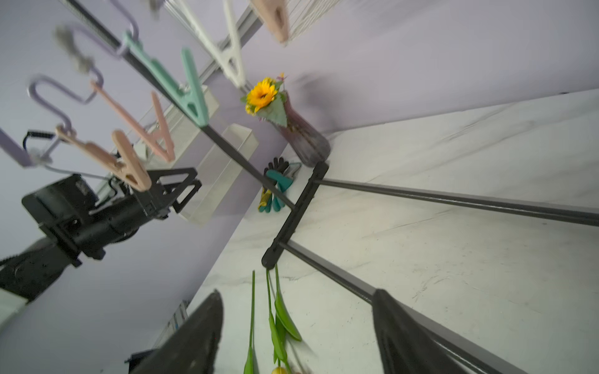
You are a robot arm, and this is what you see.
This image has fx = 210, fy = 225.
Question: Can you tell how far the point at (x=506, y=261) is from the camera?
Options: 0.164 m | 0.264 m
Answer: 0.264 m

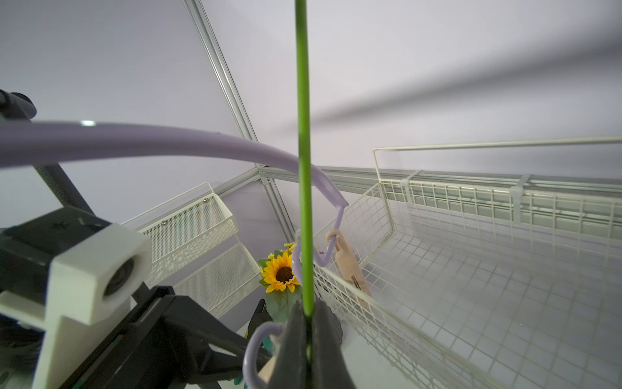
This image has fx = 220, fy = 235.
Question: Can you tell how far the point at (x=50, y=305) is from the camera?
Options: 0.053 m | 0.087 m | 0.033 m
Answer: 0.087 m

